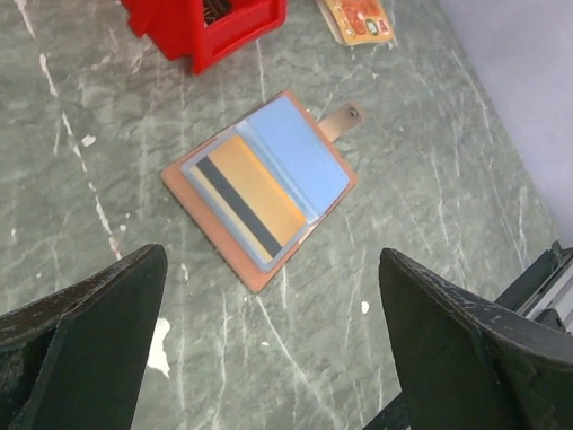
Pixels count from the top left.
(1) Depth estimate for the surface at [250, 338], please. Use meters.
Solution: It's 0.297 meters away.
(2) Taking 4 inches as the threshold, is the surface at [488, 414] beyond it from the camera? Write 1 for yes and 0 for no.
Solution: 0
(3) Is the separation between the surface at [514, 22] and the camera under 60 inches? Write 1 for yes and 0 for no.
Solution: 1
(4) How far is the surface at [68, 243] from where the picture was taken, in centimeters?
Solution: Estimated at 24.7 centimeters.
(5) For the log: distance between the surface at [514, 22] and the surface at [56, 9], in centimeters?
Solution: I get 61.9 centimeters.
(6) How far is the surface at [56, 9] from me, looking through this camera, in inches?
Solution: The depth is 11.4 inches.
